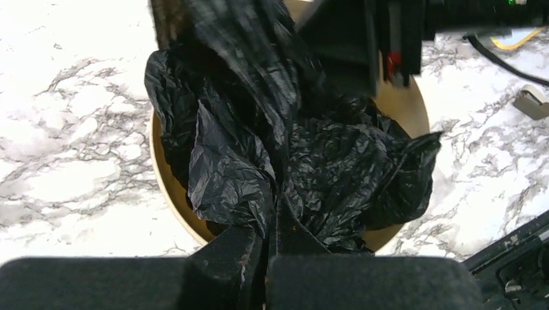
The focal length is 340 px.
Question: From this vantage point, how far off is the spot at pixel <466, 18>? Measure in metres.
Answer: 0.159 m

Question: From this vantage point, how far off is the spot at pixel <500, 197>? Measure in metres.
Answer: 0.563 m

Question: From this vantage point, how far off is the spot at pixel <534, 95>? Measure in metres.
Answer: 0.587 m

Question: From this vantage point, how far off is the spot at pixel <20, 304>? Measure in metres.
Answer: 0.032 m

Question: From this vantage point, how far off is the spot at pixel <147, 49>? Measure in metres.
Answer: 0.527 m

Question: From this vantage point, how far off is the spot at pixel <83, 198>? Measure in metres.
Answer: 0.471 m

